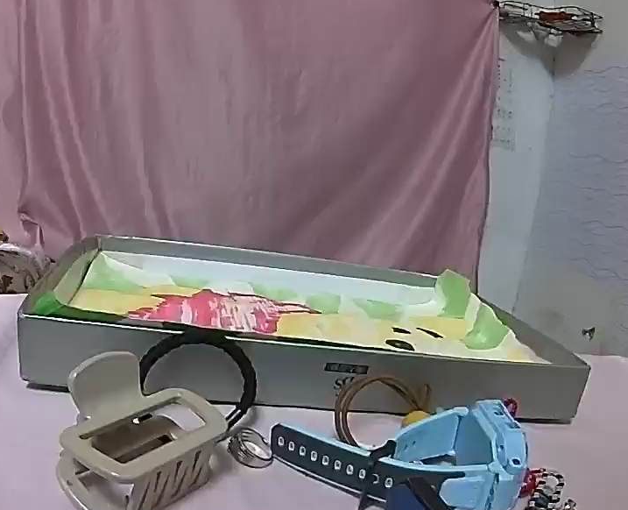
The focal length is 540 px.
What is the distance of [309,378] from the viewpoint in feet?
0.865

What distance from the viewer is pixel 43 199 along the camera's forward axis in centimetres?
129.0

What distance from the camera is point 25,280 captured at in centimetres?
92.2

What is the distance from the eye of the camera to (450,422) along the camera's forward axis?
240mm

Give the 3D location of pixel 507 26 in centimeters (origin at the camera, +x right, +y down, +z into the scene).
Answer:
(63.7, -70.3, 149.9)

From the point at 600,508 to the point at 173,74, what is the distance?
1.296m

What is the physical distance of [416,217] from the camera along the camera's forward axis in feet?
4.903

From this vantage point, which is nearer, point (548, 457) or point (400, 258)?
point (548, 457)

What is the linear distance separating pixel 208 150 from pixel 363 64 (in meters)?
0.474

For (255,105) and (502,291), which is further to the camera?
(502,291)

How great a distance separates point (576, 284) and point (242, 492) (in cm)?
145.8

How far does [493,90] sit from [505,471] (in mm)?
1499

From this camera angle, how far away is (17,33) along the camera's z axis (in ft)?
3.831

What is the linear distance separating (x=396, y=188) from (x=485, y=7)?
633mm

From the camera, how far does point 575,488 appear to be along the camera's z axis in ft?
0.814

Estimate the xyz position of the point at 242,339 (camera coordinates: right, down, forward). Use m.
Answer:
(-0.033, 0.040, 0.250)

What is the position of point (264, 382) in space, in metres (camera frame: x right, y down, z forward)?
(-0.023, 0.062, 0.259)

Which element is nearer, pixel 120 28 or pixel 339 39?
pixel 120 28

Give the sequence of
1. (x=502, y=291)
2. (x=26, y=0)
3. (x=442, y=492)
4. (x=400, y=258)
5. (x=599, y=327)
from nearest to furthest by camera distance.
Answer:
(x=442, y=492)
(x=26, y=0)
(x=599, y=327)
(x=400, y=258)
(x=502, y=291)

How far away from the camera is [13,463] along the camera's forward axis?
175 millimetres

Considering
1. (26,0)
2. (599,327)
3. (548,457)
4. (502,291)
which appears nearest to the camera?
(548,457)

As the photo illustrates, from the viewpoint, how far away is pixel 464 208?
61.07 inches

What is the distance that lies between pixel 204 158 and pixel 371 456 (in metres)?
1.230
